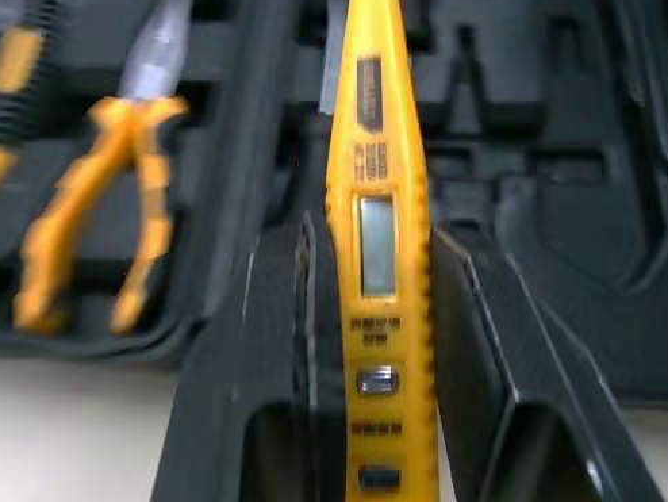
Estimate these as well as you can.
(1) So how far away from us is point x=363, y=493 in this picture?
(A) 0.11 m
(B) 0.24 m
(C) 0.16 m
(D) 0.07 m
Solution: D
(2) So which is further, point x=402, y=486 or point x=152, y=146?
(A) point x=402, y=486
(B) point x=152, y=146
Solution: B
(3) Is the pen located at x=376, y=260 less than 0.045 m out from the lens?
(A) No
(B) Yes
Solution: A
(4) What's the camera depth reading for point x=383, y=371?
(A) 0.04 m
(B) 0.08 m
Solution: B
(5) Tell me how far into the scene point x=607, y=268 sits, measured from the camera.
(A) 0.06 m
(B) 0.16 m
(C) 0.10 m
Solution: B
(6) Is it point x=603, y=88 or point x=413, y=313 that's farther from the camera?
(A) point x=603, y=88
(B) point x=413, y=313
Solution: A
